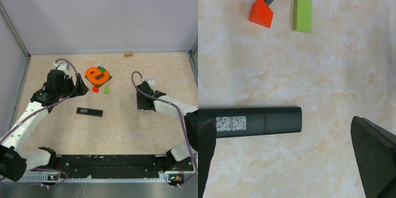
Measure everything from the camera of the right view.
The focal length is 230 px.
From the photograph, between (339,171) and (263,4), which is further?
(339,171)

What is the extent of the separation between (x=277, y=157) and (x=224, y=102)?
118 mm

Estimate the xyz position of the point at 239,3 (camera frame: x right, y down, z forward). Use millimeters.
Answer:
(-82, -136, 319)

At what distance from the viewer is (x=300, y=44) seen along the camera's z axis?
365mm

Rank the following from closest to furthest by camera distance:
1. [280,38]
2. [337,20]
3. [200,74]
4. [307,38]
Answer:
[200,74] → [280,38] → [307,38] → [337,20]

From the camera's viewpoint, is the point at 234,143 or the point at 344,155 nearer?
the point at 234,143

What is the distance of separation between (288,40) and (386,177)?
287 mm

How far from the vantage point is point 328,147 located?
39.9 cm

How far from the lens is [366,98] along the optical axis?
43.4 centimetres

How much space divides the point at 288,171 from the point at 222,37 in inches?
8.86

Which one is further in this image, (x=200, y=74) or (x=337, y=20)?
(x=337, y=20)

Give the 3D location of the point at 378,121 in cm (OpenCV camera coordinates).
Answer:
(15.7, 4.3, 45.1)

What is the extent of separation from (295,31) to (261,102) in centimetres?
12.5

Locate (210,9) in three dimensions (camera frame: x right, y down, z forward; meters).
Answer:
(-0.117, -0.121, 0.301)

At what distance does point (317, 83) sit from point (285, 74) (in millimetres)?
59

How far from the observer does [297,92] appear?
36.7 cm

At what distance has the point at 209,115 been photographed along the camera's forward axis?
0.29m

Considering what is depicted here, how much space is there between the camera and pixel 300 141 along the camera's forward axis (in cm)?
37.3

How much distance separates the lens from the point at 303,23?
0.35 metres

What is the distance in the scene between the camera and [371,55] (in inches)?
17.16

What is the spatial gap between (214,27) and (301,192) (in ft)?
0.94

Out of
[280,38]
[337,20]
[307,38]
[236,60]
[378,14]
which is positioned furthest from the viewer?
[378,14]

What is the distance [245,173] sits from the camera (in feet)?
1.09
